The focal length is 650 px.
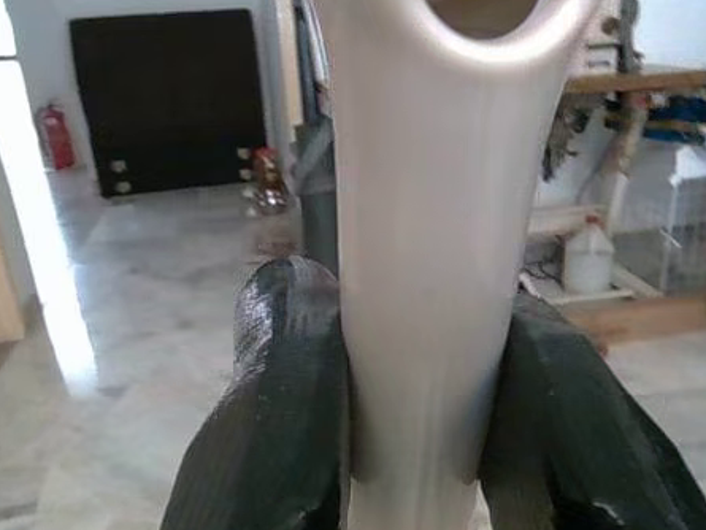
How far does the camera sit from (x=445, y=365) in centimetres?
7.3

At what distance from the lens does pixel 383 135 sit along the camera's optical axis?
0.062m

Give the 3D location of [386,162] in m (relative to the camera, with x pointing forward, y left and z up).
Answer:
(0.063, -0.003, 0.010)

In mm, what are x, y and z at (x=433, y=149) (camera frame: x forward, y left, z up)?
(61, -8, 11)

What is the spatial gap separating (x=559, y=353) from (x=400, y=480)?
0.028 meters

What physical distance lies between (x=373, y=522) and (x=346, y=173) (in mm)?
55

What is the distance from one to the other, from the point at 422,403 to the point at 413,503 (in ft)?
0.068

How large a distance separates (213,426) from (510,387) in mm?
36

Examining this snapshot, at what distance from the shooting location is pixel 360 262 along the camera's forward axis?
2.78 inches

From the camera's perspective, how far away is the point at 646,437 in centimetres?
6.6

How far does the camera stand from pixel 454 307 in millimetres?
69

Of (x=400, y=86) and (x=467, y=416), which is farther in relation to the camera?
(x=467, y=416)

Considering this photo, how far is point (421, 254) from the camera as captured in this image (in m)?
0.066

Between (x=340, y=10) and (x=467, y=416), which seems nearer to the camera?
(x=340, y=10)

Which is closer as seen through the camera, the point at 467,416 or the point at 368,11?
the point at 368,11

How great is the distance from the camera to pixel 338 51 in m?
0.060

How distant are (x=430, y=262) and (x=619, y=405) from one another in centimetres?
2.6

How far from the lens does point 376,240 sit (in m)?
0.068

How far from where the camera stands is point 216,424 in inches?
2.75

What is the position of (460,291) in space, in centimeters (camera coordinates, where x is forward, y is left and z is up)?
(6.8, -1.2, -0.3)
